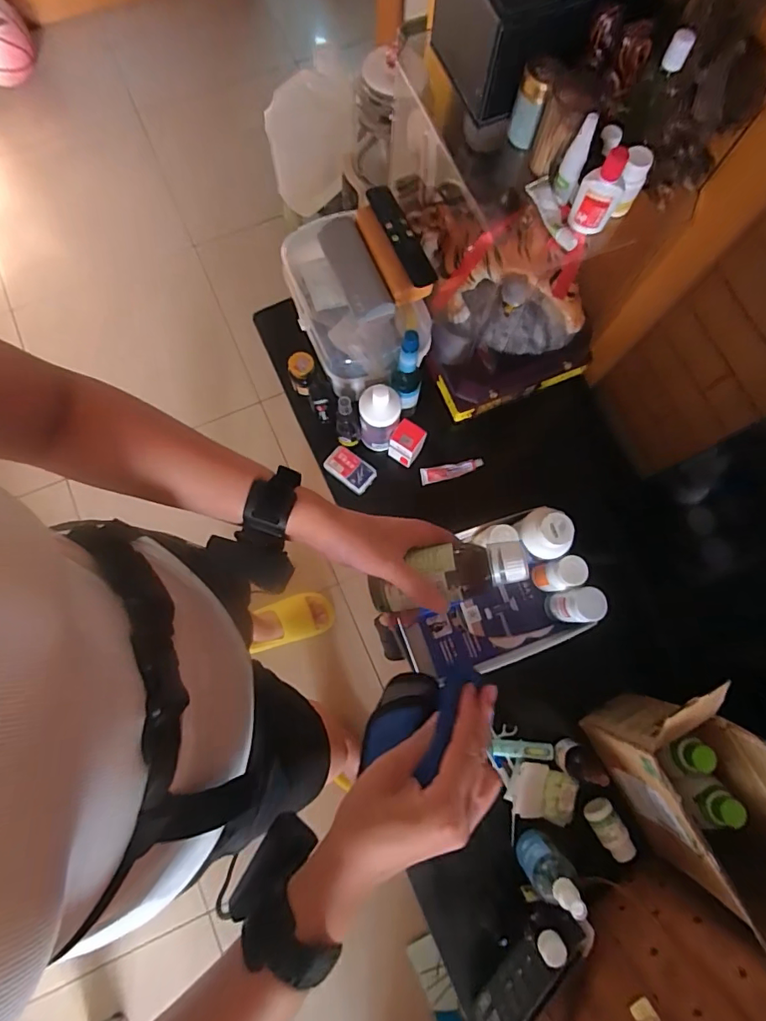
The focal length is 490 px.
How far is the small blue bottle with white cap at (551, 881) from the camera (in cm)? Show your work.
Endpoints: (518, 837), (587, 917)
True size ≈ 13.7 cm
Apparent size = √((587 - 518)² + (917 - 837)²) = 106 px
Depth = focal length × true size / apparent size = 490 × 13.7 / 106 = 63.3 cm
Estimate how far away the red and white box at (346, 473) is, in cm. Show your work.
Endpoints: (329, 454), (370, 486)
True size ≈ 8.6 cm
Apparent size = √((370 - 329)² + (486 - 454)²) = 52 px
Depth = focal length × true size / apparent size = 490 × 8.6 / 52 = 81.0 cm
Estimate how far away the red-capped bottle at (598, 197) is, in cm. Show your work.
Endpoints: (621, 146), (579, 236)
True size ≈ 10.0 cm
Apparent size = √((621 - 579)² + (236 - 146)²) = 99 px
Depth = focal length × true size / apparent size = 490 × 10.0 / 99 = 49.5 cm
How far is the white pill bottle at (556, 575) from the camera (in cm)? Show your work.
Endpoints: (533, 584), (588, 566)
True size ≈ 8.8 cm
Apparent size = √((588 - 533)² + (584 - 566)²) = 58 px
Depth = focal length × true size / apparent size = 490 × 8.8 / 58 = 74.3 cm
